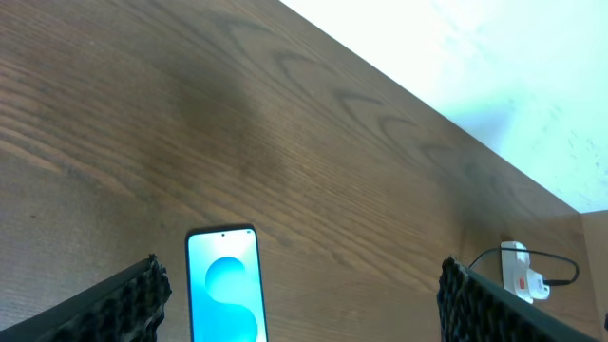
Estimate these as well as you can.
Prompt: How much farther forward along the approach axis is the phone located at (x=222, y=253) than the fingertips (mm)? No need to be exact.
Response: Ignoring sideways offset, the phone is ahead of the fingertips along the approach axis by 179 mm.

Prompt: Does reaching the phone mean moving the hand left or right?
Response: To grasp the phone, the jaws have to slide left.

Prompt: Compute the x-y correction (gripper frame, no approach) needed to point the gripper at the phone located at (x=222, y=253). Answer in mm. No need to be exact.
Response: The alignment correction needed for the phone located at (x=222, y=253) in the gripper's frame is 87 mm left and 145 mm down.

